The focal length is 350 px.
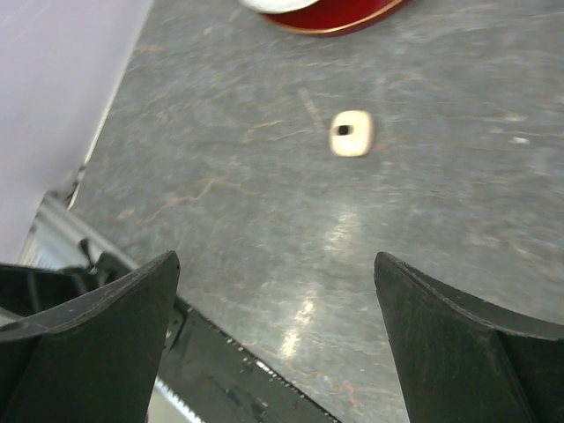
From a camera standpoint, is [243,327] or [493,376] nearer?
[493,376]

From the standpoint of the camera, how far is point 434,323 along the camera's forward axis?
9.3cm

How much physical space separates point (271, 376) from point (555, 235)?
337mm

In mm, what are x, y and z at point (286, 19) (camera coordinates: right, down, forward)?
(8, -251, 446)

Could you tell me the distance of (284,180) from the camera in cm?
44.4

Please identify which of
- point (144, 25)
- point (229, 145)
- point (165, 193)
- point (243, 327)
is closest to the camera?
point (243, 327)

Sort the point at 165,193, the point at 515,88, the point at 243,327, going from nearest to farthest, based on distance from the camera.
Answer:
the point at 515,88, the point at 243,327, the point at 165,193

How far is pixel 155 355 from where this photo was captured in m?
0.122

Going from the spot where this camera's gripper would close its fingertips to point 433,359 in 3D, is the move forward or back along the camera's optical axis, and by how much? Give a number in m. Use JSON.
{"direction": "back", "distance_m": 0.055}

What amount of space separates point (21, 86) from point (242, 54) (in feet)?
1.223

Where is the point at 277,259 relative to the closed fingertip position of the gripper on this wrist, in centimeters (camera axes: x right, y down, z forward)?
(-0.2, 3.9, 28.7)

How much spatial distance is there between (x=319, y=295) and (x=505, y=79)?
303 mm

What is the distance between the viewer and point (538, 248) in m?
0.322

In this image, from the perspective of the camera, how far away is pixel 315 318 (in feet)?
1.331

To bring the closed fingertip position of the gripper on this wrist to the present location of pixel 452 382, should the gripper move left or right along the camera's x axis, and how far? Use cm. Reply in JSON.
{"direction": "right", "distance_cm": 4.4}

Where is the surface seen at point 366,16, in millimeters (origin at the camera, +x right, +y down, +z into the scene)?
(103, -234, 409)

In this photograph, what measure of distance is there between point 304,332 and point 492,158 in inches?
10.99

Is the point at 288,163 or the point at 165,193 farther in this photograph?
the point at 165,193

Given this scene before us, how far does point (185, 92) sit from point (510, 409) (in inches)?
21.84

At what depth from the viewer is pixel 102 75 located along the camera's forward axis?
0.650 m

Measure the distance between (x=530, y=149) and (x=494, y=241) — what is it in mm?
96

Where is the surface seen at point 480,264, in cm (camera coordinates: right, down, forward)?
(19.9, 5.2, 34.0)

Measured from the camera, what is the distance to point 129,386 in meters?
0.101

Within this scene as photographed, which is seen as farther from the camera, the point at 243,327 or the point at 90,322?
the point at 243,327

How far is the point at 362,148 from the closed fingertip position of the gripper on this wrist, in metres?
0.271

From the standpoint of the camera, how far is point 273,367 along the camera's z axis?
421 mm

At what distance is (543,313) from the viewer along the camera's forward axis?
31.5cm
